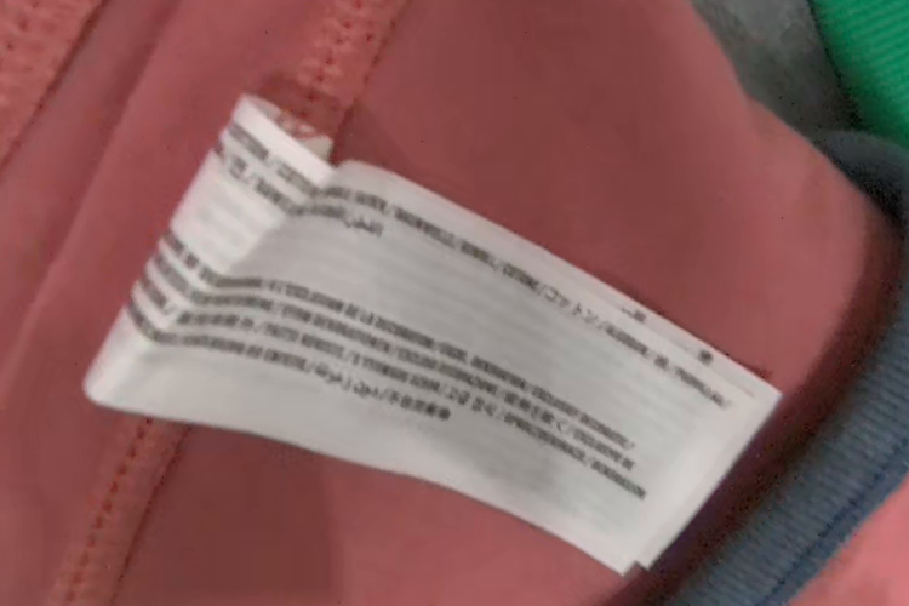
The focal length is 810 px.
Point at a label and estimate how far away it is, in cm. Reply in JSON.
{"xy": [341, 320], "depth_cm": 9.1}
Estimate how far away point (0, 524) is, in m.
0.090
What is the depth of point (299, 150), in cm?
8.5
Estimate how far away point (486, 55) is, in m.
0.094
